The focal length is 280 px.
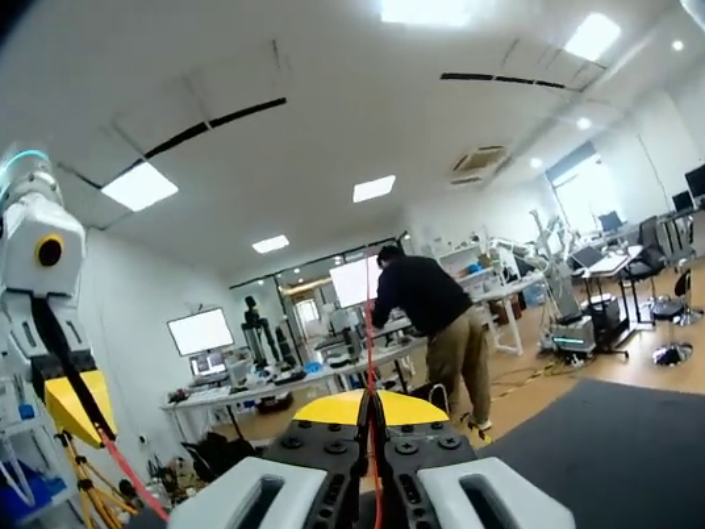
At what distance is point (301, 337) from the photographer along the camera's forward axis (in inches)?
197.04

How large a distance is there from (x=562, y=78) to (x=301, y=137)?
9.312 ft

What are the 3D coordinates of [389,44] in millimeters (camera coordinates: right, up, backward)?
(219, 1485, -1417)

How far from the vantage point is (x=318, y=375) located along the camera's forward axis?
5.869 feet

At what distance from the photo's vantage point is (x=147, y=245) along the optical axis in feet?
9.883

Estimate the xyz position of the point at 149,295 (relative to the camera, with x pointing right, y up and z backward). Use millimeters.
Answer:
(-2610, -368, -2834)

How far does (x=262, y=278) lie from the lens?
535.4 centimetres

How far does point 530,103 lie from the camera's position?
7.528 feet

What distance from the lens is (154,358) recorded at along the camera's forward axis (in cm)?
252.0

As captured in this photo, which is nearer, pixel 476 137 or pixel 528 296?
pixel 476 137

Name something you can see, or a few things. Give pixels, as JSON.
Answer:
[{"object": "tape", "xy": [378, 508]}]

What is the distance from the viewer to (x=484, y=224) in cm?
471.7

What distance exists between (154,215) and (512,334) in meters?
4.723

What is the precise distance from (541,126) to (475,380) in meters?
3.522

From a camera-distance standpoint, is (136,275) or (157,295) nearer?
(136,275)

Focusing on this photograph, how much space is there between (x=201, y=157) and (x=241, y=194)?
0.881 metres

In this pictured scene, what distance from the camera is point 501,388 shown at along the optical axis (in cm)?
200.5

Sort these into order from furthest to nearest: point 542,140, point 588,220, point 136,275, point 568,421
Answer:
1. point 588,220
2. point 542,140
3. point 136,275
4. point 568,421
